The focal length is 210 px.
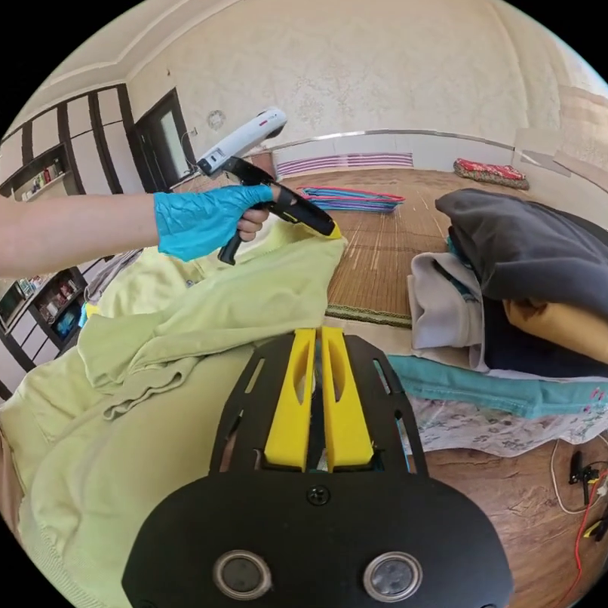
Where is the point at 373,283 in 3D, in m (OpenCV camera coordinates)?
(0.109, -0.035, 0.322)

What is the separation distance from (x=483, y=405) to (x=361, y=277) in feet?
0.896

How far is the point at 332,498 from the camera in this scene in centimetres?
3.7

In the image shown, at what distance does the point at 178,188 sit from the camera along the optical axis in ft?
7.574

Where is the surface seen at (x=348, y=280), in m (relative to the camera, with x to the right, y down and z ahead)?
(0.072, -0.040, 0.341)

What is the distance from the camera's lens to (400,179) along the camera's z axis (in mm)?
1259

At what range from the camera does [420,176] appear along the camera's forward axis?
56.65 inches

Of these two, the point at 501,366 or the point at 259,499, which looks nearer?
the point at 259,499

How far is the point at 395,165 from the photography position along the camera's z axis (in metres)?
1.891

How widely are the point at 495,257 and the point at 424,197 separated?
2.860 ft

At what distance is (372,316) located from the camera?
26.4cm

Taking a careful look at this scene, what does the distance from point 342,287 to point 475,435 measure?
40.6cm

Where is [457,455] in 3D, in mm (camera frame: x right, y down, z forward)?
(571, 546, 513)

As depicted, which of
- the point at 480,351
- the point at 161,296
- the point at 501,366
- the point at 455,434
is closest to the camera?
the point at 501,366

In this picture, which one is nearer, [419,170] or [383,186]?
[383,186]

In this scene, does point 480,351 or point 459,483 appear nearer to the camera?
point 480,351

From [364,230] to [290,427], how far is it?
54.0cm

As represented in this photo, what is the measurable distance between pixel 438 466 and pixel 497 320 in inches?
28.19

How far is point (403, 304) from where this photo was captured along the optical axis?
27.2 centimetres

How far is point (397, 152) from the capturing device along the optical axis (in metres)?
1.817

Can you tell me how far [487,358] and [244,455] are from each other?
0.231m

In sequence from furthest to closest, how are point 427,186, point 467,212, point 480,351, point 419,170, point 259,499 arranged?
1. point 419,170
2. point 427,186
3. point 467,212
4. point 480,351
5. point 259,499

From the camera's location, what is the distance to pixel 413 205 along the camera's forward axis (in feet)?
2.270
